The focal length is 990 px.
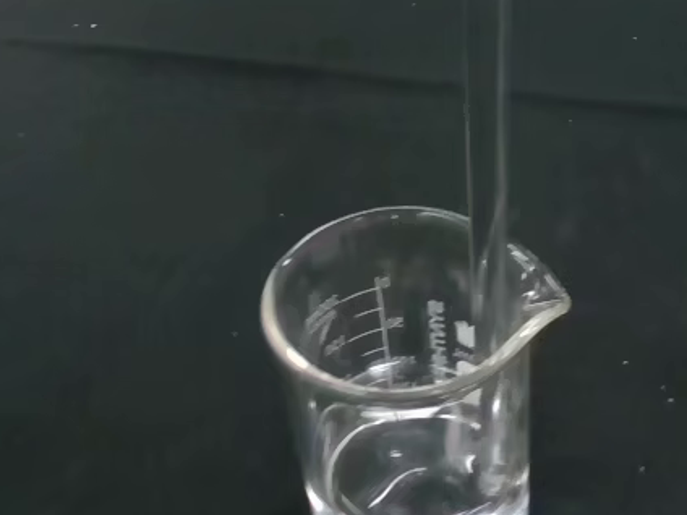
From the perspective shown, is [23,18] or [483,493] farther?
[23,18]

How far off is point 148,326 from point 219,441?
65mm

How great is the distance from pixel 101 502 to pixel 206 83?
247 mm

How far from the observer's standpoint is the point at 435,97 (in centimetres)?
47.6

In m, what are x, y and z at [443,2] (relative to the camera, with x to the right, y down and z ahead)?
(0.055, -0.142, 0.544)

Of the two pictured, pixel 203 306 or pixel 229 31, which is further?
pixel 229 31

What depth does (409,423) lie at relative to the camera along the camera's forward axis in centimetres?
24.3

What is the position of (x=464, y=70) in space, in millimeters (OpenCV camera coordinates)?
(60, -93, 489)

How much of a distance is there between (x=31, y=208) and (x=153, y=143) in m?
0.064

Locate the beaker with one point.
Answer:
[417, 413]

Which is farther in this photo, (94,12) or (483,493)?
(94,12)

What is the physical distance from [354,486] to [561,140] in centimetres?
22.8

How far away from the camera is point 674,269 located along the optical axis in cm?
37.7

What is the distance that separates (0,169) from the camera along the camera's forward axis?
46.5 cm

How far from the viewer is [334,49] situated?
0.517 meters

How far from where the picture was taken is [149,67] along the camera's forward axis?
522mm

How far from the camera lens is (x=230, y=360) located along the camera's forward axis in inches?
14.30

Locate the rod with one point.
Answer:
(485, 72)

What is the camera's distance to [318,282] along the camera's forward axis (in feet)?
0.879
